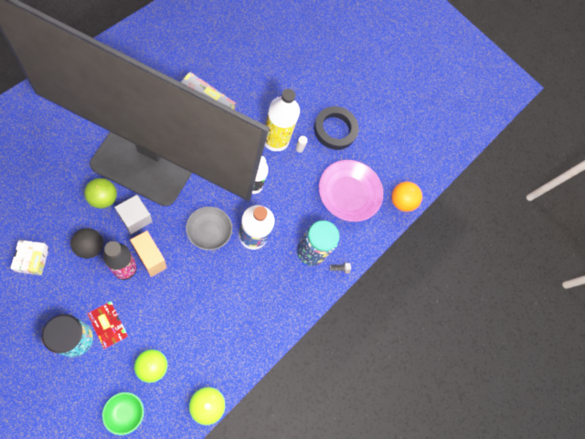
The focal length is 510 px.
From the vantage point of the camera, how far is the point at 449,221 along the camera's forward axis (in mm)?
2021

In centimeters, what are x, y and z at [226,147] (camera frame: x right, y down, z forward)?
(-12.6, -13.6, 96.3)

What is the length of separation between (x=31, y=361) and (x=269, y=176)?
2.173 ft

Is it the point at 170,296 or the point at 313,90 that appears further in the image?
the point at 313,90

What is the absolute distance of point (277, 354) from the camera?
1129 mm

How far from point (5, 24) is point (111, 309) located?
591mm

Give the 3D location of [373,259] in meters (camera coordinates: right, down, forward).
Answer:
(0.198, 0.097, 1.241)

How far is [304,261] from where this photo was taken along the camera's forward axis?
118.4 cm

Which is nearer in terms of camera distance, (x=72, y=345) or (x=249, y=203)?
(x=72, y=345)

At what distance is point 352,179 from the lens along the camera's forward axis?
1.297 metres

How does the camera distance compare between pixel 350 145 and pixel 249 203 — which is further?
pixel 350 145

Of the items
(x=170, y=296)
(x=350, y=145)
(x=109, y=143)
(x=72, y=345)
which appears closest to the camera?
(x=72, y=345)

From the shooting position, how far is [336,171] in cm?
128.7

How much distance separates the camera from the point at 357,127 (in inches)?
52.20

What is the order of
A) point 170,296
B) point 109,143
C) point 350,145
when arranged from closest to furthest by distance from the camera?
point 170,296, point 109,143, point 350,145

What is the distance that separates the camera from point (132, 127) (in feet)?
3.526

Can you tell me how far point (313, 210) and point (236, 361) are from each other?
40.3 cm

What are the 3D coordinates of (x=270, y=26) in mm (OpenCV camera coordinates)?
(-62, -538, 1411)

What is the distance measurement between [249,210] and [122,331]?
377 millimetres

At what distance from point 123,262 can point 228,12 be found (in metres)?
0.780

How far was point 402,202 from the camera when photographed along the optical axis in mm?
1243

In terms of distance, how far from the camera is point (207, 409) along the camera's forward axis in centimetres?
100.6

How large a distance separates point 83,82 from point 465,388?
5.191ft
